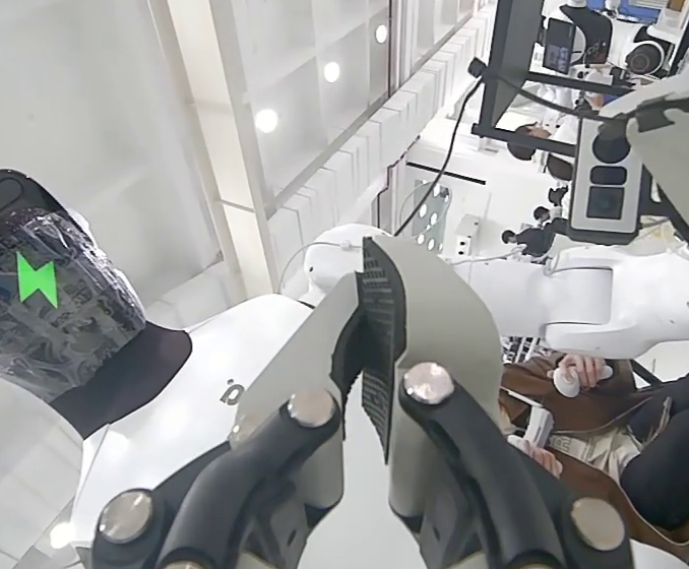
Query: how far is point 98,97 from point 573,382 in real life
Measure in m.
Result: Approximately 3.077 m.
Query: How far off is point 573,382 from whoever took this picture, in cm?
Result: About 114.5 cm from the camera.
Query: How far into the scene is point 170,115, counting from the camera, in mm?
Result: Looks like 3416 mm.
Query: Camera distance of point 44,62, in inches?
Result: I'd estimate 105.6 in.
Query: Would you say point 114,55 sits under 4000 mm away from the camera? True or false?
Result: true
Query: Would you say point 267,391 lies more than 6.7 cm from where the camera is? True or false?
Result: true
